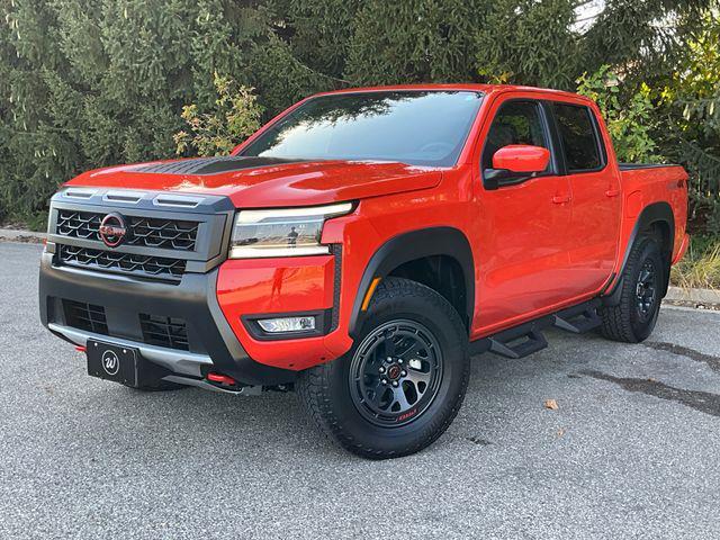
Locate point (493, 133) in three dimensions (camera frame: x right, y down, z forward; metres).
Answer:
(0.74, -0.76, 4.09)

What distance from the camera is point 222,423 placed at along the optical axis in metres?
3.89

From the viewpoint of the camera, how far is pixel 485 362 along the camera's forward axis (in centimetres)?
512

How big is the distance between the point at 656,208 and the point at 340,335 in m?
3.47

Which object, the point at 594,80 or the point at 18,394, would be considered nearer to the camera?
the point at 18,394

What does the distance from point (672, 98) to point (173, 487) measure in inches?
327

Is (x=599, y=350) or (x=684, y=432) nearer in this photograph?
(x=684, y=432)

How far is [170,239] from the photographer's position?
3.11 meters

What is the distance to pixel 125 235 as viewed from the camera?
3.22 metres

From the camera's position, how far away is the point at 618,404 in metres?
4.29

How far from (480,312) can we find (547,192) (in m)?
0.93

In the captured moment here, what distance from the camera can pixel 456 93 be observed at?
14.3 feet

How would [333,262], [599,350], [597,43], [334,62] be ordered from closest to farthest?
[333,262] < [599,350] < [597,43] < [334,62]

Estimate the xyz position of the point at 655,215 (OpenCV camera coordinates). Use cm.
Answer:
(223, -41, 553)

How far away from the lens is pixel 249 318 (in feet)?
9.78

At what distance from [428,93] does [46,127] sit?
8818 millimetres

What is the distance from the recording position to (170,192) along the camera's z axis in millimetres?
3156

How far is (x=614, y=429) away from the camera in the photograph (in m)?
3.89

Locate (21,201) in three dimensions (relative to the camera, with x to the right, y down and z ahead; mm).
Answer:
(-5728, -1153, 12414)

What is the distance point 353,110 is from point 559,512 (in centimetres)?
268

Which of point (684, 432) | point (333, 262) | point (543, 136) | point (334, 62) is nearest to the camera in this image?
point (333, 262)

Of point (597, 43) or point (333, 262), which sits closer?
point (333, 262)

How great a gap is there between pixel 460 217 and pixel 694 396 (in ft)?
6.63
